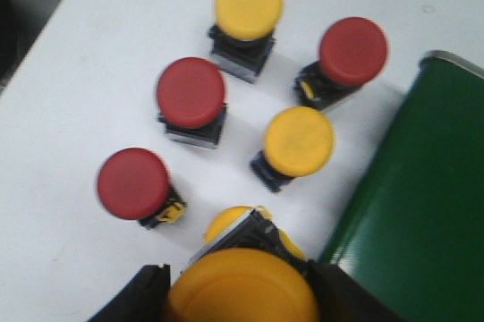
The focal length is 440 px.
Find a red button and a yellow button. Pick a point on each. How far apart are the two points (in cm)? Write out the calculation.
Red button: pixel (191, 83), depth ~ 23.3 cm
Yellow button: pixel (299, 137), depth ~ 23.2 cm
Gap in the image plane ~ 6.4 cm
Depth gap = 23.3 - 23.2 = 0.1 cm
Total distance = sqrt(gap in the image plane**2 + depth gap**2) = sqrt(6.4**2 + 0.1**2) = 6.4 cm
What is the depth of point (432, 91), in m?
0.24
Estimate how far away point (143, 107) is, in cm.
30.8
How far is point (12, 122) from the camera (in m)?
0.30
